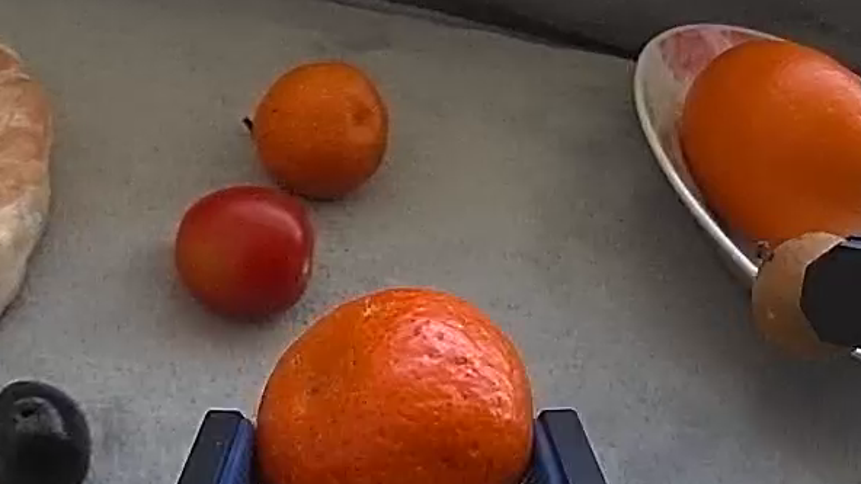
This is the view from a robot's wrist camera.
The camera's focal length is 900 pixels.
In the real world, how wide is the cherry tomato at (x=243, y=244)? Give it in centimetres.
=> Approximately 3.2 cm.
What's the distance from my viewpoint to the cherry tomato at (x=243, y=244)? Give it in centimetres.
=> Maybe 19.9 cm.
